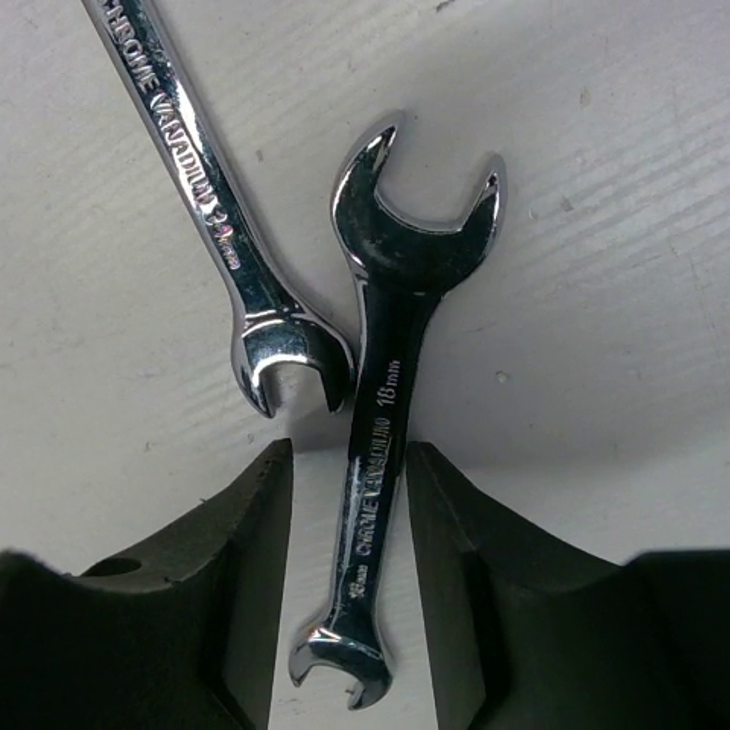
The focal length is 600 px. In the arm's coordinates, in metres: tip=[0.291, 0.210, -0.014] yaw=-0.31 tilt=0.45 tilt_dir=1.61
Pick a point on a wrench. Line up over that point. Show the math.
Wrench: at (279, 330)
Where the gripper would land: (350, 463)
Gap right in the image ≈ -0.015 m
Gap up in the image ≈ 0.035 m
Image right, in the arm's axes = (cos(yaw), sin(yaw)) = (cos(-0.31), sin(-0.31)) = (0.952, -0.305)
Image up, in the arm's axes = (-sin(yaw), cos(yaw)) = (0.305, 0.952)
Move = gap right × image right + gap up × image up = -0.015 × (0.952, -0.305) + 0.035 × (0.305, 0.952) = (-0.004, 0.038) m
Target = tip + move = (0.291, 0.210) + (-0.004, 0.038) = (0.287, 0.248) m
Distance to move = √((-0.004)² + 0.038²) = 0.038 m
Already lined up (within 0.02 m)? 0.038 ≥ 0.02, so no
